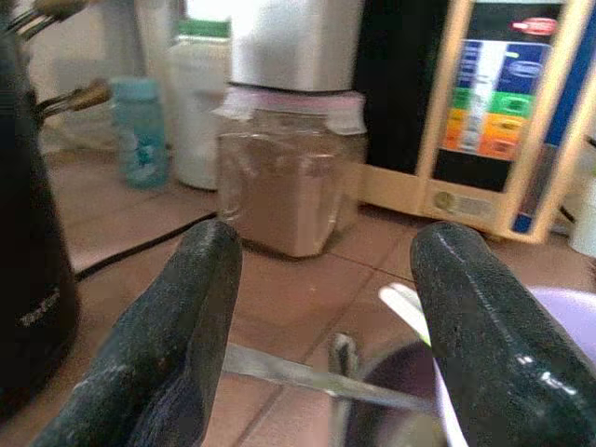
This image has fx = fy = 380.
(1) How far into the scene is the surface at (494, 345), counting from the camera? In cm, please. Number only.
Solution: 6.2
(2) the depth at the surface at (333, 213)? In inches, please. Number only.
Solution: 13.2
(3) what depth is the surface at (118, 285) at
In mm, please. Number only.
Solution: 299
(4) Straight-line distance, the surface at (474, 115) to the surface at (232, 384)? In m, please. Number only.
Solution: 0.308
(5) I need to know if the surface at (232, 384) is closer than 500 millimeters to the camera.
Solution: yes
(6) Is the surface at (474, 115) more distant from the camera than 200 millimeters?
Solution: yes
